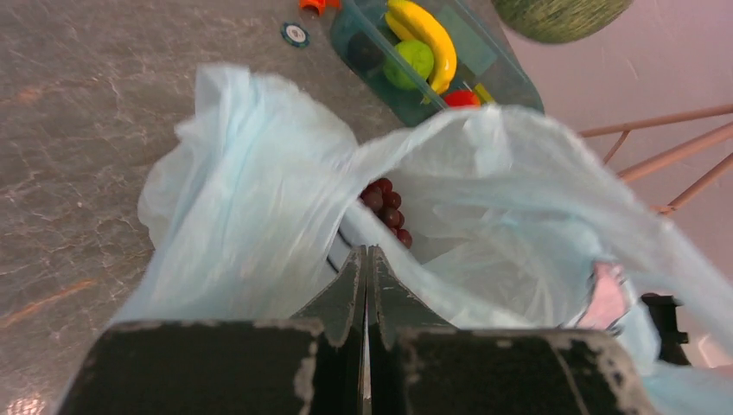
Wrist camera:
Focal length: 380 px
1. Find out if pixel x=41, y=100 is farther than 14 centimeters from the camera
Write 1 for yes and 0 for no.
1
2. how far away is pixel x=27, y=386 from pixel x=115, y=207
About 13.6 centimeters.
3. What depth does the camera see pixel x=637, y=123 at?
About 60.8 centimeters.
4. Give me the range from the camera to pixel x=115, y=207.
About 31.1 centimeters.
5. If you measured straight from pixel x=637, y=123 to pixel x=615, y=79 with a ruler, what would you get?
About 16.6 centimeters.
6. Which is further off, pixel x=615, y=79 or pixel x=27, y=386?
Pixel x=615, y=79.
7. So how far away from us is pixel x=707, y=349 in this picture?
About 39.8 centimeters.
